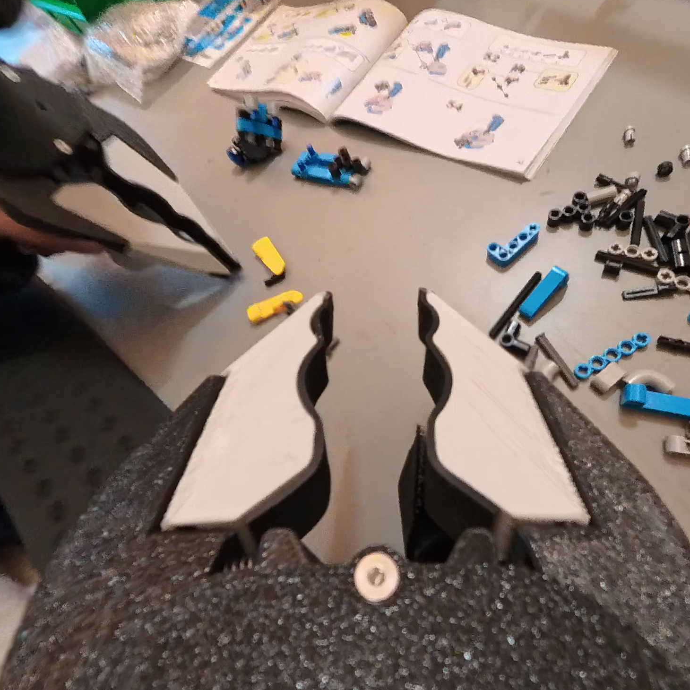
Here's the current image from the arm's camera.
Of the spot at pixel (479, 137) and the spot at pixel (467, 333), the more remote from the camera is the spot at pixel (479, 137).
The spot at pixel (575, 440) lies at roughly 7.2 cm from the camera.
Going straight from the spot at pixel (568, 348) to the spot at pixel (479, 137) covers 16.8 cm.
